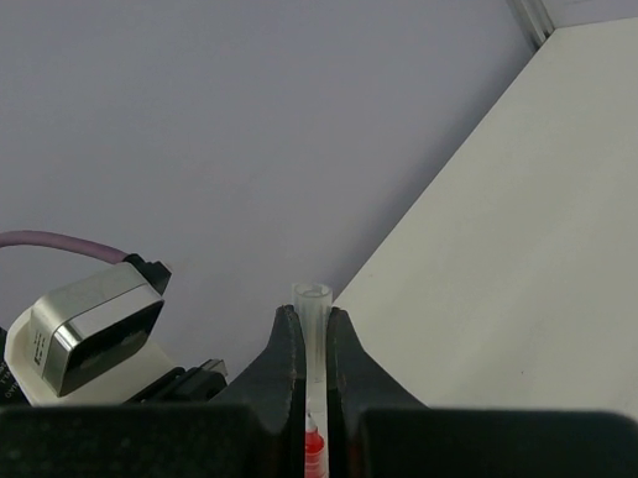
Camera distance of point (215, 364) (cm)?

22.9 cm

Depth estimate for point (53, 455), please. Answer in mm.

32 mm

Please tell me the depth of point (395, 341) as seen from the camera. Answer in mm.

571 mm

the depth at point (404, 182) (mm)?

750 mm

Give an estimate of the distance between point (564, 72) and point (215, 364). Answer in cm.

66.6 cm

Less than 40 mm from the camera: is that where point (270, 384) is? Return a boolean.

false

